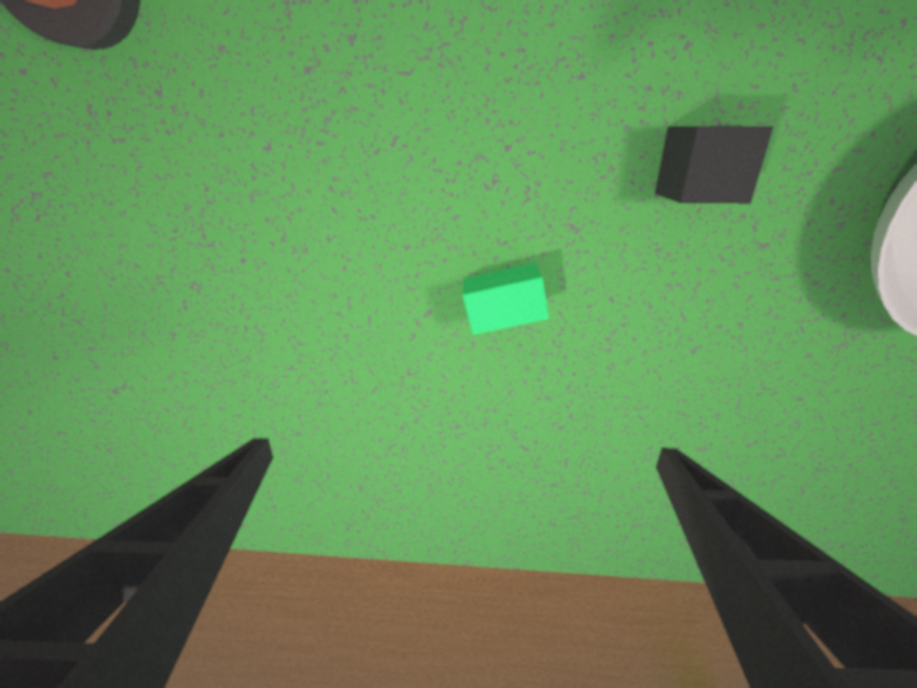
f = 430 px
jaws-to-cube at x=712, y=164 translation	Right 15.8cm, up 4.8cm, forward 22.0cm.
lateral correction for the block at x=505, y=298	Right.
shift to point the jaws at the surface at x=797, y=141	Right 23.9cm, up 5.9cm.
the surface at x=55, y=187 side-to-side offset from the gripper axis	Left 32.8cm.
fingers to the block at x=505, y=298 forward along the tool axis	22.4cm.
delta to the surface at x=804, y=118 (gripper frame)	Right 23.9cm, up 7.4cm, forward 26.8cm.
fingertip approach offset of the surface at x=797, y=141	26.8cm.
